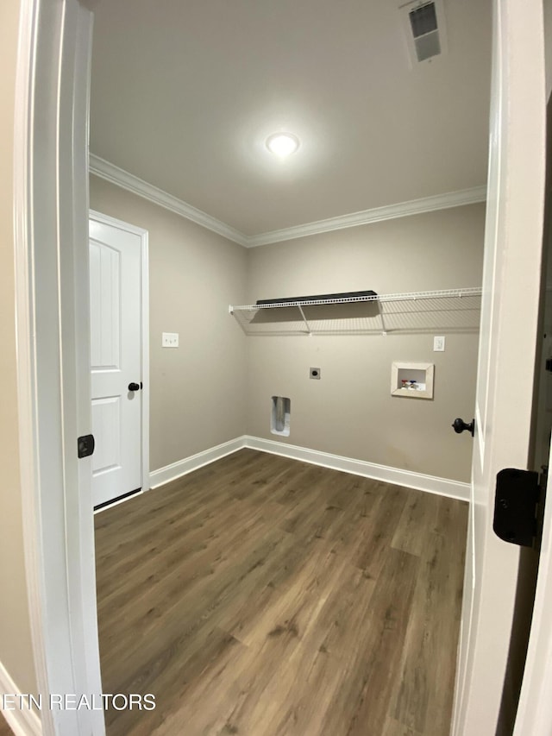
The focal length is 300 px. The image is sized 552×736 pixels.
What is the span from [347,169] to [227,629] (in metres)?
2.73

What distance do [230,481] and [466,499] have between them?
6.40 ft

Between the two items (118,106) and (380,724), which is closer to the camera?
(380,724)

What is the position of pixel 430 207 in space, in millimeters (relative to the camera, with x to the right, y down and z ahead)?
(1273, -1319, 2451)

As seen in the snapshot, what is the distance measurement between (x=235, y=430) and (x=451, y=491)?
2178 mm

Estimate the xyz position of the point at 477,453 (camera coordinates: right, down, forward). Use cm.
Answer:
(55, 23, 81)

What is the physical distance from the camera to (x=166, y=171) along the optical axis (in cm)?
215

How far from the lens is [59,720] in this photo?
31.1 inches

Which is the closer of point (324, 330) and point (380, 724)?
point (380, 724)

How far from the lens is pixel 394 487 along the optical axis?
2.62m

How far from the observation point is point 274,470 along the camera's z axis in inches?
115

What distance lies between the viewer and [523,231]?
0.36m

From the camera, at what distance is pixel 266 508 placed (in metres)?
2.25

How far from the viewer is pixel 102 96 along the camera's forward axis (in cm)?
152

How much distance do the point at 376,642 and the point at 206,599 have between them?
783mm

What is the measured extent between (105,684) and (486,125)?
313 centimetres

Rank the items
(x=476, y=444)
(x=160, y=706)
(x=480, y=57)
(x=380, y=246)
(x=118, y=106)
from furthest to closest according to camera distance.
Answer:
1. (x=380, y=246)
2. (x=118, y=106)
3. (x=480, y=57)
4. (x=160, y=706)
5. (x=476, y=444)

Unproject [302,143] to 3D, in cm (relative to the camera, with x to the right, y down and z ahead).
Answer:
(16, -138, 183)

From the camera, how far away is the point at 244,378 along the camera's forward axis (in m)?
3.55

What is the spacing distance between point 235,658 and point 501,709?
1.10 m

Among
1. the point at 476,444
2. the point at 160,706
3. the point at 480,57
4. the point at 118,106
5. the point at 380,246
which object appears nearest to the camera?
the point at 476,444

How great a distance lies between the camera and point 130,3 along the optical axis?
3.65 ft

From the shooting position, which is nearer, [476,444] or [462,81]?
[476,444]
